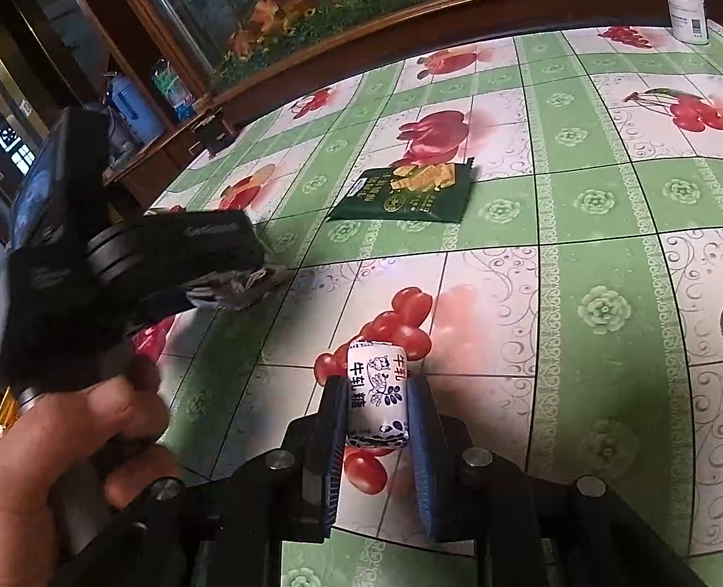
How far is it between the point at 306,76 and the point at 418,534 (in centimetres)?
127.0

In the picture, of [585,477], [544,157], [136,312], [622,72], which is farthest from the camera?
[622,72]

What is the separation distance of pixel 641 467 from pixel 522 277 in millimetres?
96

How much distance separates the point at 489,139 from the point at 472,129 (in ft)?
0.08

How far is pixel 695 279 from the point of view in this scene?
11.2 cm

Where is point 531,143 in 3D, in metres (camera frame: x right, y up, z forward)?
(0.109, 0.097, 0.215)

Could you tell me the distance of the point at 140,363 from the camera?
0.14m

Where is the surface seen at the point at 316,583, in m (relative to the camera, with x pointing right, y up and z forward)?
(-0.018, -0.107, 0.110)

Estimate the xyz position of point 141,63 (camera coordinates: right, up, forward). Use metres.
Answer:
(-0.923, 0.948, 1.165)

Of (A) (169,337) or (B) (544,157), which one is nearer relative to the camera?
(B) (544,157)

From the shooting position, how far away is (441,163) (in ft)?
0.73

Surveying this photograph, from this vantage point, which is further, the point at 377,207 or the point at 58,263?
the point at 377,207

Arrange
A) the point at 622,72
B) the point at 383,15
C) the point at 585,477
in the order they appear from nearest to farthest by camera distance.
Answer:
the point at 585,477 → the point at 622,72 → the point at 383,15

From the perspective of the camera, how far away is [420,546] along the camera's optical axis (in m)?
0.11

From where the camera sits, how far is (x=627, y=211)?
149mm

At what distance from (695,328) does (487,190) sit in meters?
0.14

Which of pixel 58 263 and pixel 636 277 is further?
pixel 636 277

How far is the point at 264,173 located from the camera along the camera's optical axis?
377 mm

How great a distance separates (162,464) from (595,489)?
145 millimetres

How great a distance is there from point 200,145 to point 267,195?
1.24 m

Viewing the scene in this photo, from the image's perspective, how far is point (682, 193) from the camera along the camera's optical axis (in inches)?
5.37

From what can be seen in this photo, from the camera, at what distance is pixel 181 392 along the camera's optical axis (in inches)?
8.35

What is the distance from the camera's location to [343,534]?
0.392 ft
